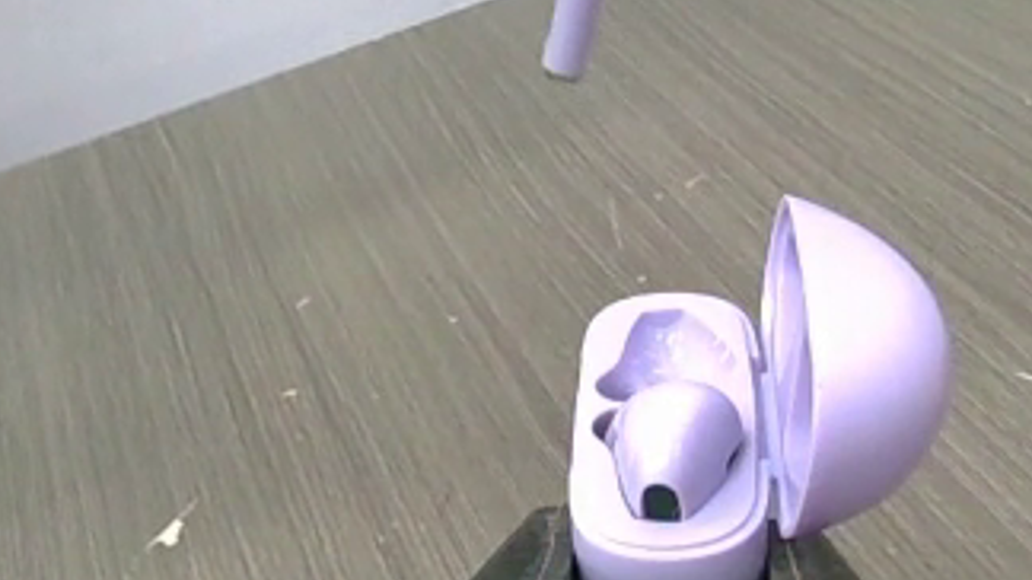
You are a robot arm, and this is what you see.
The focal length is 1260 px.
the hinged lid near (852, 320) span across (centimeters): 2
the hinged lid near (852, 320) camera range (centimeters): 12
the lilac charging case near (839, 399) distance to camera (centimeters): 12
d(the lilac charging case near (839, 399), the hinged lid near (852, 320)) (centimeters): 1
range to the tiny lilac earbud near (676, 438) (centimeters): 12
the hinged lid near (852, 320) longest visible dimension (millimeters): 31
